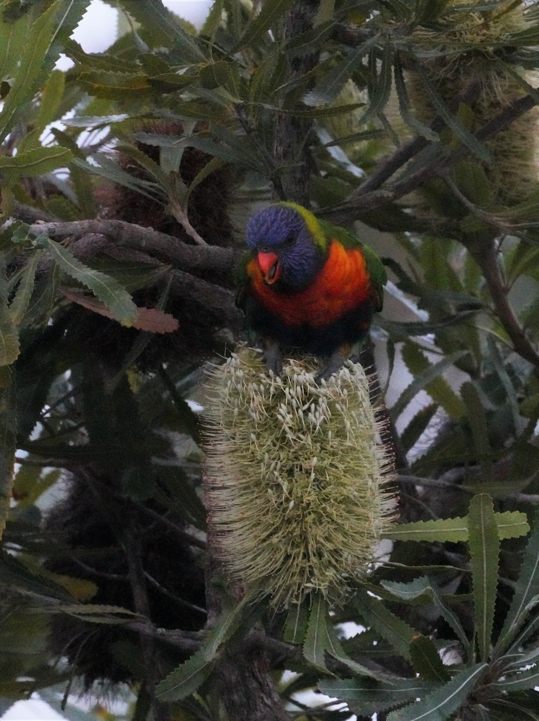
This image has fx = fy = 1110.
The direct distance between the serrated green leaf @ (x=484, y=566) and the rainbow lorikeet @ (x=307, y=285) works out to 8.1 inches.
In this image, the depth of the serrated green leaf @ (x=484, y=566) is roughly 21.3 inches.
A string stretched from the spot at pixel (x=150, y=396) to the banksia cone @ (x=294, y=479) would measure 9.4 inches.
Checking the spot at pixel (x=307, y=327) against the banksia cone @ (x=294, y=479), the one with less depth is the banksia cone @ (x=294, y=479).
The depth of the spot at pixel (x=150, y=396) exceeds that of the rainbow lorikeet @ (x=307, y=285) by 4.5 inches.
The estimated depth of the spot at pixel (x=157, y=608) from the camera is 29.7 inches.
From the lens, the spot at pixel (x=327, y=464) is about 22.2 inches away.
